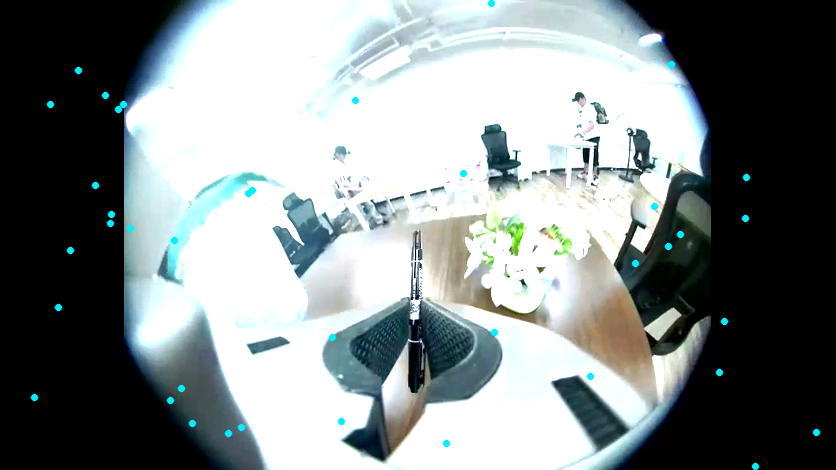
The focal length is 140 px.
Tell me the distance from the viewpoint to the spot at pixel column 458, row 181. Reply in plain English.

I'd estimate 2.79 metres.

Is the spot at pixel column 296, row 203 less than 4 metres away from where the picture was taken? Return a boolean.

true

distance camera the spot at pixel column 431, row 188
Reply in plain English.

I'd say 3.33 metres.

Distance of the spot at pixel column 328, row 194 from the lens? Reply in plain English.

Approximately 3.13 metres.

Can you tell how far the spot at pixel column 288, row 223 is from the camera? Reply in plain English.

The depth is 2.19 metres.

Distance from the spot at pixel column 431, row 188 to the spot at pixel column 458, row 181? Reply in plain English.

0.75 metres

